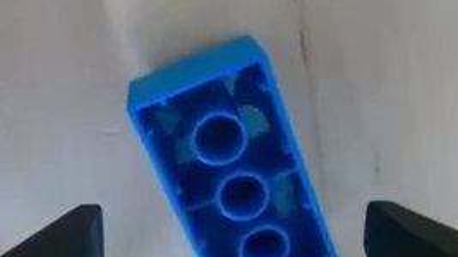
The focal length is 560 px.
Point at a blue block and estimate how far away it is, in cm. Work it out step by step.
Position in the image: (206, 108)
Edge pixels: (172, 205), (298, 155)
Apparent span = sqrt((298 - 172)**2 + (205 - 155)**2) = 136 px
Real span ~ 3.3 cm
Depth = focal length * real span / apparent span = 560 * 3.3 / 136 = 13.6 cm
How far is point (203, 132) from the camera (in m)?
0.14
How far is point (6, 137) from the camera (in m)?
0.15
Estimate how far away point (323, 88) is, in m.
0.16
